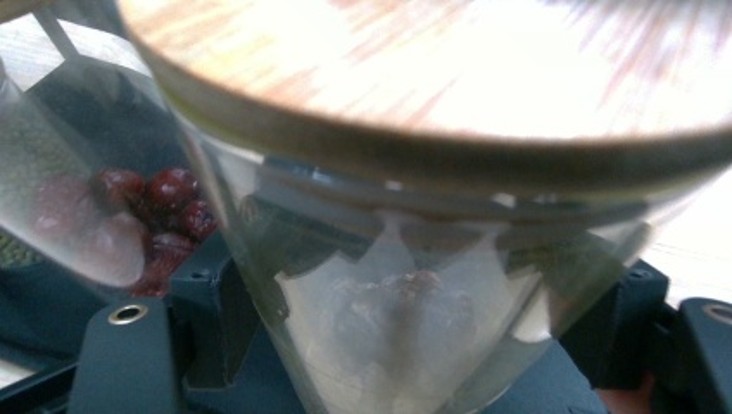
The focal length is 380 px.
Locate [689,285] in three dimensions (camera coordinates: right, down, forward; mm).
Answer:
(175, 43, 201)

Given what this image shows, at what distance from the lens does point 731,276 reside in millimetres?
205

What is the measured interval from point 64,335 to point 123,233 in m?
0.08

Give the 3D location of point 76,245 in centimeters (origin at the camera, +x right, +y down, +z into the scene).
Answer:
(-9.4, 1.3, 12.2)

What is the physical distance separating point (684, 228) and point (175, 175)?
0.924ft

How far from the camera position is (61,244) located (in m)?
0.12

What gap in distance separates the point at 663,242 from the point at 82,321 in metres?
0.31

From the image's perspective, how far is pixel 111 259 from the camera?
12.5cm

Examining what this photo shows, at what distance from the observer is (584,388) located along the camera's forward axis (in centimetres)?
16.1

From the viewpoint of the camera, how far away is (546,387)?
0.16 metres

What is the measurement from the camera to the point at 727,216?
0.753ft

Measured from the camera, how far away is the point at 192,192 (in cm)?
16.0

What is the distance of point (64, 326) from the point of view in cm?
17.0

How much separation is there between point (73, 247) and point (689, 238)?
302 millimetres

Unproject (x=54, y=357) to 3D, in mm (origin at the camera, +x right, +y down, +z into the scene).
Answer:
(-134, 65, 160)

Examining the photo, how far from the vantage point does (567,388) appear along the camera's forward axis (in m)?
0.16
